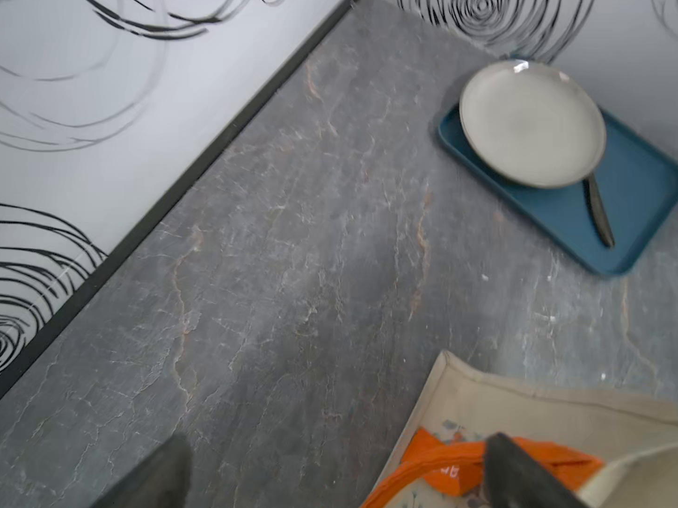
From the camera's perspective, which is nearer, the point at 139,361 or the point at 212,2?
the point at 139,361

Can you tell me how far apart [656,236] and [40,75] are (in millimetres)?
713

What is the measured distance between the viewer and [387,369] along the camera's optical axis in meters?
0.352

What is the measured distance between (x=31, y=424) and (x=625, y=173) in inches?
31.18

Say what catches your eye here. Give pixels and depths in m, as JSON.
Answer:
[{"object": "blue tray", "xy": [643, 187], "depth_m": 0.444}, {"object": "grey plate", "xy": [531, 123], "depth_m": 0.464}]

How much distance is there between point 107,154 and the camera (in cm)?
35.7

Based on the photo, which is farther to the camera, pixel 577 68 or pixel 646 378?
pixel 577 68

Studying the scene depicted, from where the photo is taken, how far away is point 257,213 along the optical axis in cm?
41.6

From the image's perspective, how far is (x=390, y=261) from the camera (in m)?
0.398

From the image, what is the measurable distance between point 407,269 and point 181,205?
0.997ft

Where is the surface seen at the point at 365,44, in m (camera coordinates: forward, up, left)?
(0.530, 0.323, -0.043)

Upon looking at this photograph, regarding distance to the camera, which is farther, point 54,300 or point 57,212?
point 54,300

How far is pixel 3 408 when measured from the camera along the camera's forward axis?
0.327m

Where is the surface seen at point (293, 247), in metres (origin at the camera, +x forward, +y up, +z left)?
(0.400, 0.007, 0.058)

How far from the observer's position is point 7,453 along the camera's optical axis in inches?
12.30

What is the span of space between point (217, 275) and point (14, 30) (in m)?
0.253

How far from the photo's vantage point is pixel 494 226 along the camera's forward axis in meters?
0.420

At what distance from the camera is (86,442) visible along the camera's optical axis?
0.318 meters
